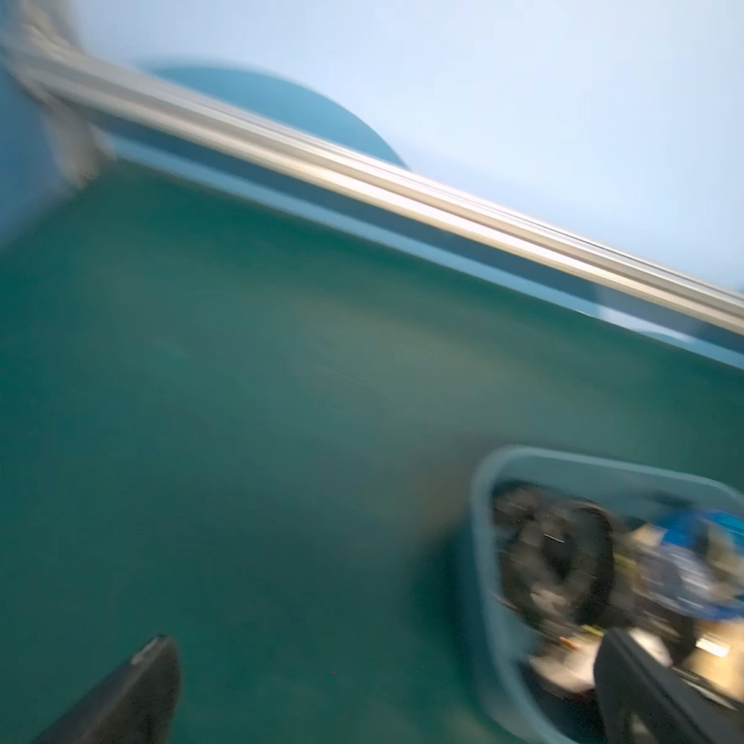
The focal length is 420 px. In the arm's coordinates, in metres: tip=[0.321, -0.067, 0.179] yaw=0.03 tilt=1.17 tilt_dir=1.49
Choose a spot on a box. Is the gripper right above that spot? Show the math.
Box: pixel (483, 549)
Going straight down, the gripper lands at: (303, 702)
Gap right in the picture ≈ 0.081 m
Gap up in the picture ≈ 0.061 m
Picture right, in the arm's axes = (cos(yaw), sin(yaw)) = (cos(0.03), sin(0.03)) = (1.000, 0.030)
Picture up, in the arm's axes = (-sin(yaw), cos(yaw)) = (-0.030, 1.000)
Move = gap right * picture right + gap up * picture up = 0.081 * (1.000, 0.030) + 0.061 * (-0.030, 1.000) = (0.079, 0.063) m
Goal = tip + move = (0.321, -0.067) + (0.079, 0.063) = (0.400, -0.004) m
Distance to move = sqrt(0.079^2 + 0.063^2) = 0.101 m
Lined up (within 0.02 m)? 0.101 >= 0.02, so no
